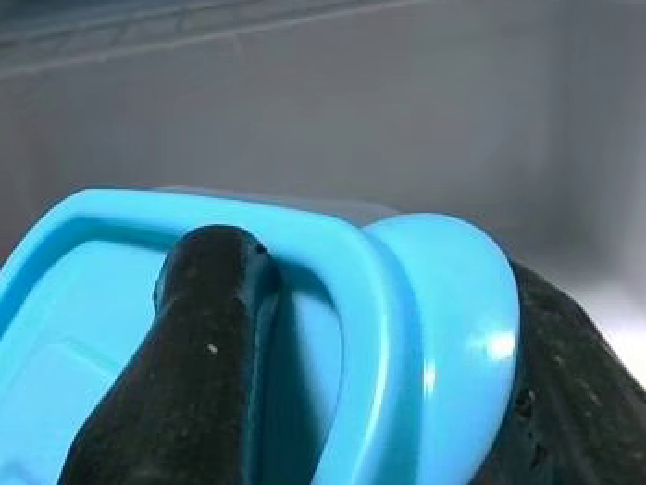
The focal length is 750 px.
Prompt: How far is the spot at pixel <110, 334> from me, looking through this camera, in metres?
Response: 0.134

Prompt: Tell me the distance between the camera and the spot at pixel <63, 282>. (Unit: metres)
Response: 0.150

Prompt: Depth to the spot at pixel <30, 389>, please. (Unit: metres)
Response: 0.139

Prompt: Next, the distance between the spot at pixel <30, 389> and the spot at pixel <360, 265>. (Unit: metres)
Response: 0.084

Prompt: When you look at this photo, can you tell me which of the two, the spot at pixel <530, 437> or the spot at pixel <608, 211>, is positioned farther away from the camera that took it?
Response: spot at pixel <608, 211>

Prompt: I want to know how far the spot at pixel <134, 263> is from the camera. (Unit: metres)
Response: 0.139

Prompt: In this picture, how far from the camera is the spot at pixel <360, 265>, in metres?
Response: 0.085

